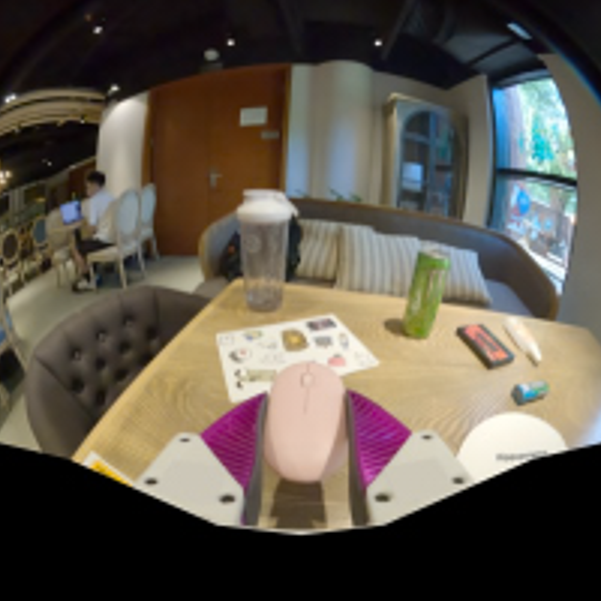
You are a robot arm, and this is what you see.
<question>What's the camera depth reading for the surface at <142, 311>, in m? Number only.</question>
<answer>0.63</answer>
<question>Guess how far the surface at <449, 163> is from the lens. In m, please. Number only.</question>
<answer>2.08</answer>
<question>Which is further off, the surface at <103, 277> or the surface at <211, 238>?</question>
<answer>surface at <103, 277></answer>
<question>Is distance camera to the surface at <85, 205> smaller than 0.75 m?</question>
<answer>no</answer>
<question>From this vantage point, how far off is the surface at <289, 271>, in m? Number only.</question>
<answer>1.17</answer>
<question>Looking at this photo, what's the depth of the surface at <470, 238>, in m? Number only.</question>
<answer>1.27</answer>
